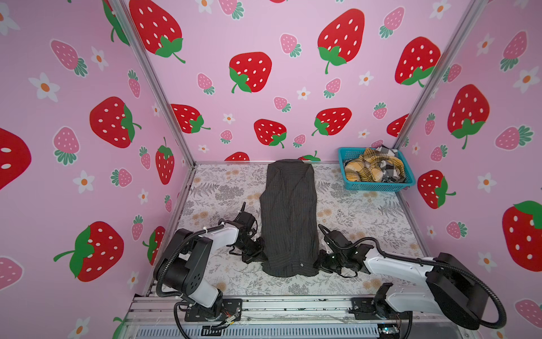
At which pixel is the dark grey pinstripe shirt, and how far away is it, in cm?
(287, 199), 105.5 cm
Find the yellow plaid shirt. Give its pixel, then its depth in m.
(382, 163), 1.075 m
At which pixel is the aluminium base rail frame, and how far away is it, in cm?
(147, 317), 74.0 cm
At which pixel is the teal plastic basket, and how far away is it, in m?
(409, 181), 1.042 m
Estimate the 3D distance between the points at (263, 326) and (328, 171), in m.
0.815
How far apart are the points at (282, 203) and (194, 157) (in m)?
0.625
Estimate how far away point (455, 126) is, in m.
0.794
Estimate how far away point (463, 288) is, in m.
0.451
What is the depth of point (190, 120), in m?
1.045
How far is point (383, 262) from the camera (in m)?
0.563
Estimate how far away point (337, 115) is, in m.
1.037
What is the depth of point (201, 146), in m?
1.180
